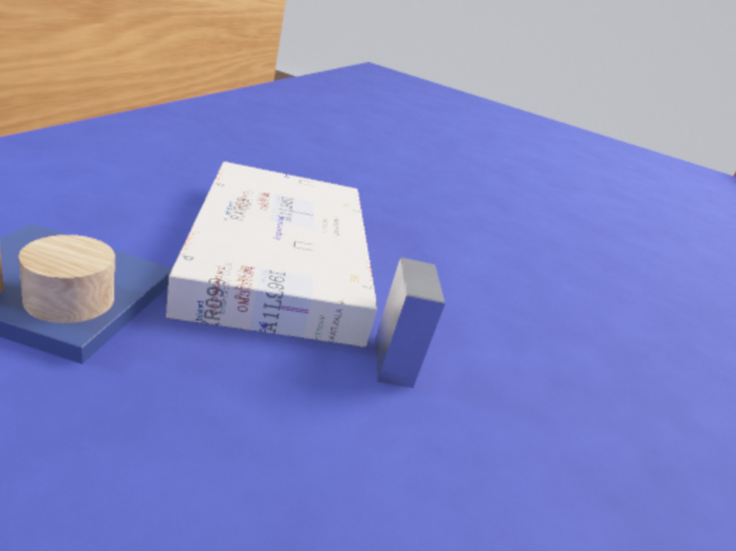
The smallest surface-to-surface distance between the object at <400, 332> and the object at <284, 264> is 7 millimetres.
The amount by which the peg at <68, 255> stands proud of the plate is 30 millimetres.
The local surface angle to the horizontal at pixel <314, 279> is 0 degrees.
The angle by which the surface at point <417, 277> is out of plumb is 90 degrees.
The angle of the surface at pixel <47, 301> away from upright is 0 degrees.
